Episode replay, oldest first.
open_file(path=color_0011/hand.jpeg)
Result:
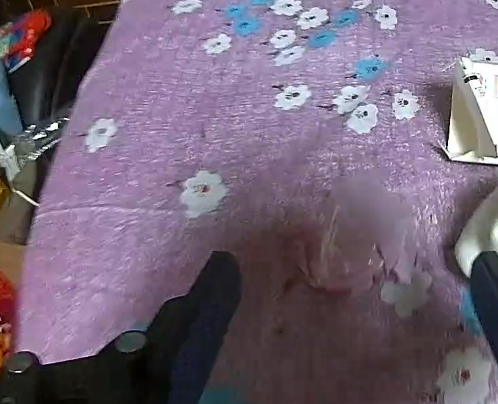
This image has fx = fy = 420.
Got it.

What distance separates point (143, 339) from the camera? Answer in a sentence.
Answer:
That's 86 mm.
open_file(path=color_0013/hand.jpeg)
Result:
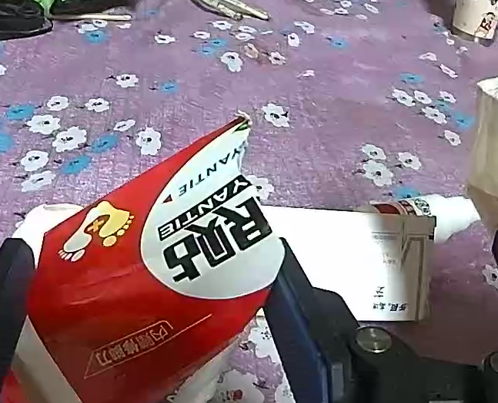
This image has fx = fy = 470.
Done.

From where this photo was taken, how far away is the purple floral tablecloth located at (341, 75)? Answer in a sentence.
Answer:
I'd say 433 mm.
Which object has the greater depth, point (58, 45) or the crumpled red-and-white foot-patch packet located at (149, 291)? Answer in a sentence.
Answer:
Point (58, 45) is the more distant one.
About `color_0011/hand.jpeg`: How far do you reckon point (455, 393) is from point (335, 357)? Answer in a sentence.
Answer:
My estimate is 50 mm.
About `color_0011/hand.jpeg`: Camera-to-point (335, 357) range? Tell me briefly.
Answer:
About 154 mm.
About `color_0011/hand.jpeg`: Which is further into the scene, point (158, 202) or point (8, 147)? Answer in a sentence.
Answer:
My answer is point (8, 147).
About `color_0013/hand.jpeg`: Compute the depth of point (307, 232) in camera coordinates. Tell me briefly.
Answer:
209 mm, roughly.
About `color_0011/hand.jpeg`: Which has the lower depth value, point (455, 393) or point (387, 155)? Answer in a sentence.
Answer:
Point (455, 393) is nearer the lens.
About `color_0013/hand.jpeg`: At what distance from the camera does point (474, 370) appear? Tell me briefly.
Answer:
Roughly 80 mm.
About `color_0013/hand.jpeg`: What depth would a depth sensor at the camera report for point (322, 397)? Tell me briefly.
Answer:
Estimated at 78 mm.
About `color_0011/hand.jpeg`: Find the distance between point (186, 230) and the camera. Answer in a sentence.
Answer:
The camera is 196 mm from point (186, 230).
